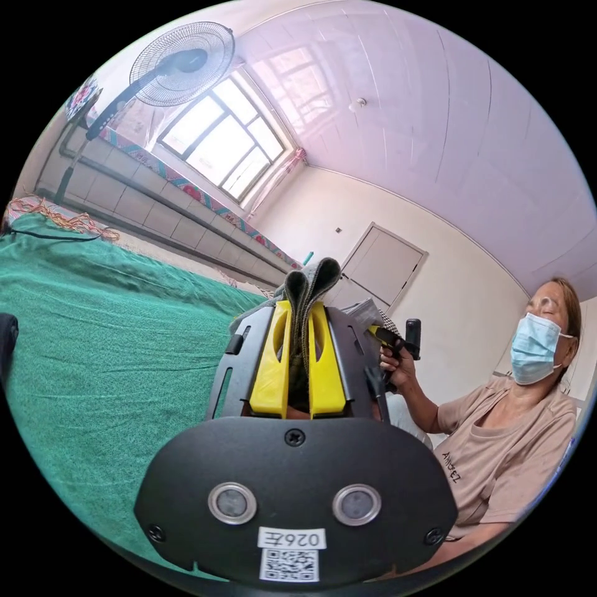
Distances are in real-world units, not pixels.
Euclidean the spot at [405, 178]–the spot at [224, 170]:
3.76 metres
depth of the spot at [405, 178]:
2.63 metres
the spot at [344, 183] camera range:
3.66 metres
